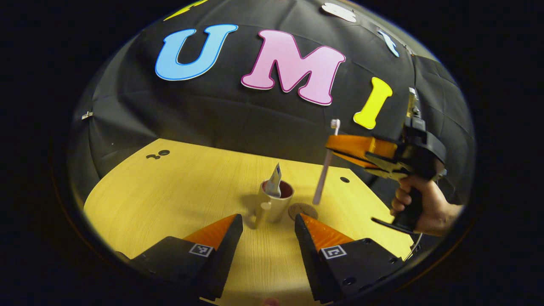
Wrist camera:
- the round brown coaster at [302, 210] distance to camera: 0.37 metres.
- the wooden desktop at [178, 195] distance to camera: 0.30 metres.
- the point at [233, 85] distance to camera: 0.41 metres.
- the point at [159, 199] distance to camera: 0.26 metres.
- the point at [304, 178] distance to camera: 0.54 metres.
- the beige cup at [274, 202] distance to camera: 0.27 metres.
